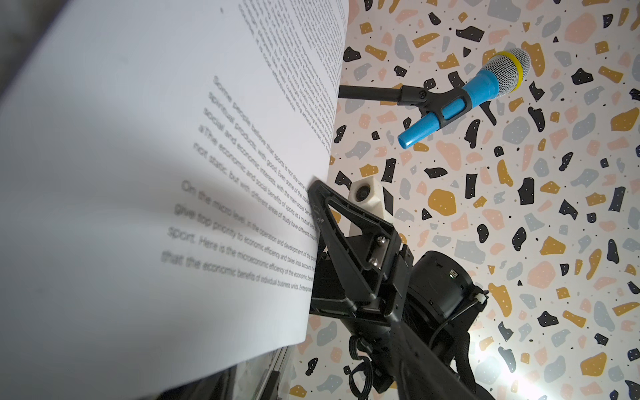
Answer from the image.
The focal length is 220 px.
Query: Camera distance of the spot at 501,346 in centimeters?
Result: Maybe 49.9 centimetres.
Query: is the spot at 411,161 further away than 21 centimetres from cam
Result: Yes
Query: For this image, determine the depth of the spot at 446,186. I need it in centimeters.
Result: Depth: 50.3 centimetres.
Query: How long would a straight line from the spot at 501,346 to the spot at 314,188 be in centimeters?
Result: About 62.3 centimetres.
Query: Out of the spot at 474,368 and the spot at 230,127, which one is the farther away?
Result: The farther one is the spot at 474,368.
